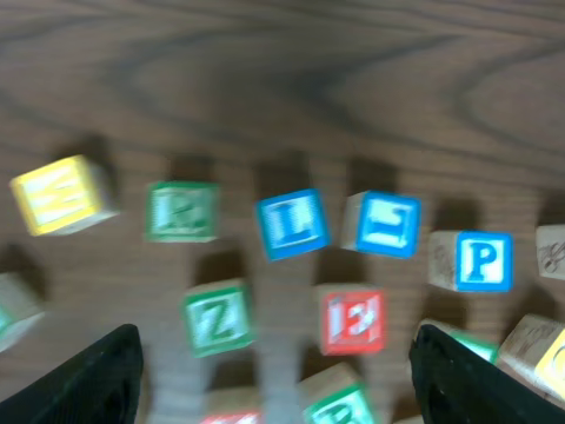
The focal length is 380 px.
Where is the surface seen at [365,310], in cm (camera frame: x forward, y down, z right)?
(19.3, 4.9, 4.1)

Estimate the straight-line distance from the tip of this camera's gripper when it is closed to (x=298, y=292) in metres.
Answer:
0.126

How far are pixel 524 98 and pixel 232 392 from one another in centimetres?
24.8

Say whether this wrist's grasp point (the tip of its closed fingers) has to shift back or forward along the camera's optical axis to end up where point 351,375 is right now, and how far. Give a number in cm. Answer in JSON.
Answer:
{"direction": "forward", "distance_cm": 10.6}

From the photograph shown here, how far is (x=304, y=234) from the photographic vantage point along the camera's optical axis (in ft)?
0.629

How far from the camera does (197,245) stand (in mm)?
216

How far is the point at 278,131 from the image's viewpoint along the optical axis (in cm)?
22.4

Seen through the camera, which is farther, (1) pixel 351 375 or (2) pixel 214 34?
(2) pixel 214 34

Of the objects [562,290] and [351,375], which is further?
[562,290]

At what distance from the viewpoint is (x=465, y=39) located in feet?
0.783

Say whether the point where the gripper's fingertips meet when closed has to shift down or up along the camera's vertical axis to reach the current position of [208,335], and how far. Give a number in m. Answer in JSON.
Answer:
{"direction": "down", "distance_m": 0.026}

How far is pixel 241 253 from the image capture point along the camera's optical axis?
0.715 ft

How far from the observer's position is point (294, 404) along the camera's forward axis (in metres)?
0.216

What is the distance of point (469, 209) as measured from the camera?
0.233 m

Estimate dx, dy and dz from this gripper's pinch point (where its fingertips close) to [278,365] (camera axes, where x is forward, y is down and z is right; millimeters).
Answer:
(121, 53, 1)

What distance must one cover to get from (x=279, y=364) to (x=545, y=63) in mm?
248

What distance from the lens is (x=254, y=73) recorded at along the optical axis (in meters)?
0.225

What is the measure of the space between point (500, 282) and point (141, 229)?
0.195 metres

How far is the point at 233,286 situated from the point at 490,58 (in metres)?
0.209

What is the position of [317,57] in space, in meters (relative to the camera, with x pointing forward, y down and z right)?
(0.229, -0.093, 0.021)

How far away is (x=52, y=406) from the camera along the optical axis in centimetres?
6.3

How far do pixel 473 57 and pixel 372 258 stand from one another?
0.141 m

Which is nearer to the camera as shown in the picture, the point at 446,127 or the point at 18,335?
the point at 18,335

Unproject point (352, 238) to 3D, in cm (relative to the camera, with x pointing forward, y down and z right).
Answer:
(20.1, 1.4, 3.6)

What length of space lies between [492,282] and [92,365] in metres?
0.194
